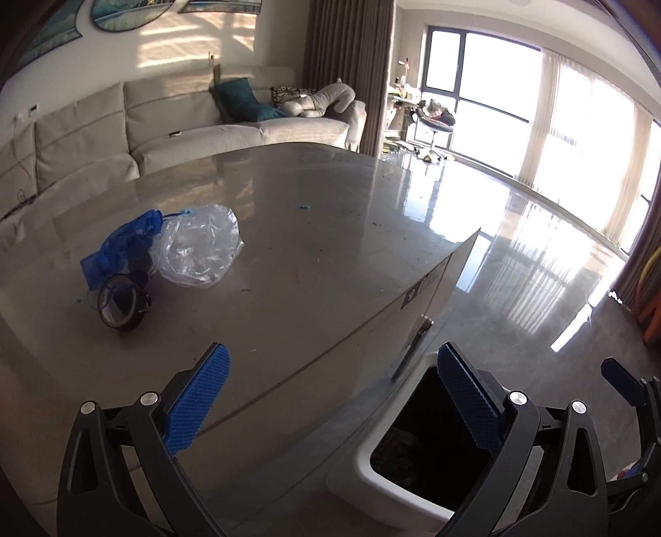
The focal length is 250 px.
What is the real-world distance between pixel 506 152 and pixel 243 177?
142.98 inches

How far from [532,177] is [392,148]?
1956 mm

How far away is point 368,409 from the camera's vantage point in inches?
20.91

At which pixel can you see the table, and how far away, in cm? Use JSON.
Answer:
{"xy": [313, 231], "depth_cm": 31.5}

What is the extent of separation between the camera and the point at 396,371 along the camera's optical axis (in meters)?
0.582

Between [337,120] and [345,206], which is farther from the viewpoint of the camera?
[337,120]

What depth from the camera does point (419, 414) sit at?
1.260 ft

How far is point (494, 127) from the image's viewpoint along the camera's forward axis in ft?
8.212

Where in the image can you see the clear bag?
(198,247)

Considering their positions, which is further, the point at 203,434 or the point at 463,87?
the point at 463,87

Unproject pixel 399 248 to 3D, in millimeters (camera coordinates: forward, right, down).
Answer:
(302, 83, -35)

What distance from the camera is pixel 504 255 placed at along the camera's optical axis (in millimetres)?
1142

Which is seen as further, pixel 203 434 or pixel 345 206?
pixel 345 206

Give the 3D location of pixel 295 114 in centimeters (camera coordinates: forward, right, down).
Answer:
(154.1, -25.6, -116.1)

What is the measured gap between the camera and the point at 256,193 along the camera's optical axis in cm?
40.4

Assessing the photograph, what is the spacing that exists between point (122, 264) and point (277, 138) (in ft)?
4.736

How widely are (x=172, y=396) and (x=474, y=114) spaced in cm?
399.4

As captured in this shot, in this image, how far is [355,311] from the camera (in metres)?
0.216

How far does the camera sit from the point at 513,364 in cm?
61.1
